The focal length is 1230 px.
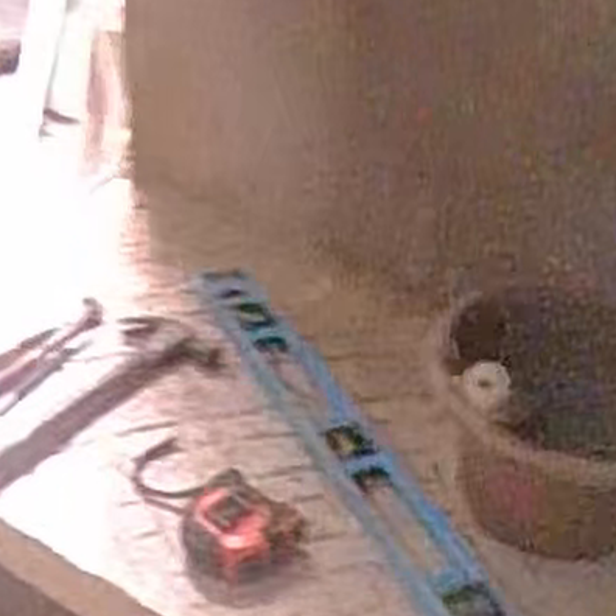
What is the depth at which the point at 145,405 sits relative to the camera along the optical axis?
124.3 cm

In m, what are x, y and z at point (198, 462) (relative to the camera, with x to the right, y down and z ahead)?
(-0.104, 0.148, 1.179)

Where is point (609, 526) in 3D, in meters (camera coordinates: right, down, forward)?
(0.267, 0.194, 1.069)

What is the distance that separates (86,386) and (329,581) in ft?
1.206

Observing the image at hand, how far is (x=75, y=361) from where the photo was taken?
132.2 cm

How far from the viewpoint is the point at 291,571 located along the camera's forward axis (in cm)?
107.1

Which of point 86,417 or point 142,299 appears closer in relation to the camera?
point 86,417

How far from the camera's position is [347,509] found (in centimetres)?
113.5

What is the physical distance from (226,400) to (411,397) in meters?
0.189

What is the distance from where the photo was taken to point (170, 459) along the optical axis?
3.877ft

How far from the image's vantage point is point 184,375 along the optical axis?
4.225ft

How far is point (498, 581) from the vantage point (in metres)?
1.047

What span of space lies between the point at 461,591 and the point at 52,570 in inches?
14.48

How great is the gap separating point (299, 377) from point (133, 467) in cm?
21.7

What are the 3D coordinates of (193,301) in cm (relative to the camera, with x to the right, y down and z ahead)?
(-13.1, -0.7, 143.1)

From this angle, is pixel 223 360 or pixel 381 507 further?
pixel 223 360

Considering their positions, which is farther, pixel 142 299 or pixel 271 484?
pixel 142 299

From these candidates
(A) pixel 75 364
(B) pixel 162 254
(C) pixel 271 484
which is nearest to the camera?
(C) pixel 271 484

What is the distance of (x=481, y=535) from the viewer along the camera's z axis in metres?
1.097

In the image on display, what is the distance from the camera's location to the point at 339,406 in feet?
4.107

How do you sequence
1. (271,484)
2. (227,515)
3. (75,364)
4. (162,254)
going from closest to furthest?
(227,515), (271,484), (75,364), (162,254)

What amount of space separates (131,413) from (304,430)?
0.563 ft

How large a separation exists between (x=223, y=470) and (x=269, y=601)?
0.513 ft
